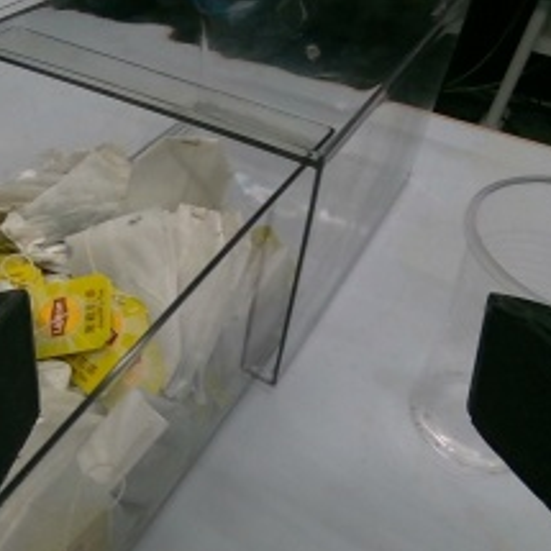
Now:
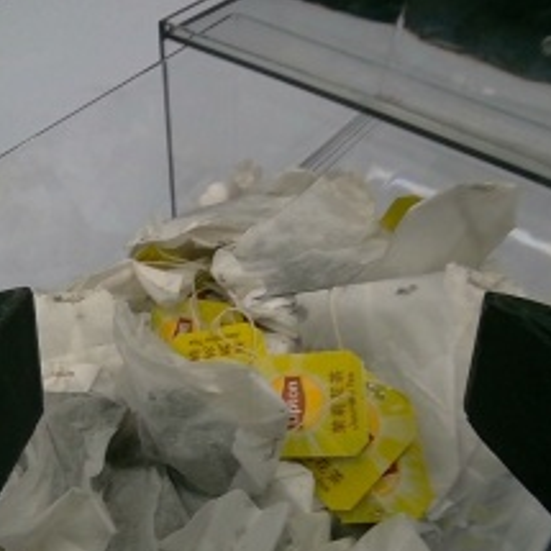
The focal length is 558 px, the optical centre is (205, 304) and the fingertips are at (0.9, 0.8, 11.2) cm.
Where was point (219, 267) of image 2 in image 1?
[7, 224]
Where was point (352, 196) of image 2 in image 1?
[113, 162]
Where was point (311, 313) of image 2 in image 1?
[74, 250]
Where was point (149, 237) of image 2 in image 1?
out of view
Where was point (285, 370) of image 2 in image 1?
[54, 294]
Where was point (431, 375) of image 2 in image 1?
[158, 283]
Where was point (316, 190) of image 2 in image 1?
[88, 161]
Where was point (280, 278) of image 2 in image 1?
[55, 228]
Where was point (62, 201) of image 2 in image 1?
out of view
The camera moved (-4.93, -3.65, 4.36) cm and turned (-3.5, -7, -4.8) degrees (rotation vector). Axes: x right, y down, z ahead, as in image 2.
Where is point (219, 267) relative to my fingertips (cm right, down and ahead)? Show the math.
Same point in image 1: (7, 224)
Lens distortion: small
Corrected for the turn = (7, 224) rotated by (3.5, 7, 4.8) degrees = (88, 179)
Shift in x = 88 − 219 = -131 px
Pixels from centre = 88 − 205 = -117 px
Depth = (focal length × move right − pixels from centre × move ahead) / shift = (558 × (-4.93) − (-117) × 4.36) / (-131) = (-2750.94 − (-510.12)) / (-131) = -2240.82 / (-131) = 17.1 cm
Right of the camera = (x − centre x) × depth / focal length = (219 − 205) × 17.1 / 558 = 0.4 cm
Down from the camera = (y − centre y) × depth / focal length = (267 − 304) × 17.1 / 558 = -1.1 cm
Offset = (right, down, depth) − fingertips = (0.4, -1.1, 17.1) − (0.9, 0.8, 11.2) = (-0.5, -1.9, 5.9) cm
If I closed now, would that point be between the fingertips? no
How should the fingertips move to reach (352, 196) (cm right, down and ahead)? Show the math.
Same point in image 1: (113, 162)
Lens distortion: small
Corrected for the turn = (113, 162) rotated by (3.5, 7, 4.8) degrees = (195, 122)
Shift in x = 195 − 352 = -157 px
Pixels from centre = 195 − 205 = -10 px
Depth = (focal length × move right − pixels from centre × move ahead) / shift = (558 × (-4.93) − (-10) × 4.36) / (-157) = (-2750.94 − (-43.6)) / (-157) = -2707.34 / (-157) = 17.2 cm
Right of the camera = (x − centre x) × depth / focal length = (352 − 205) × 17.2 / 558 = 4.5 cm
Down from the camera = (y − centre y) × depth / focal length = (196 − 304) × 17.2 / 558 = -3.3 cm
Offset = (right, down, depth) − fingertips = (4.5, -3.3, 17.2) − (0.9, 0.8, 11.2) = (3.6, -4.1, 6.0) cm
If I closed now, would that point be between the fingertips? no
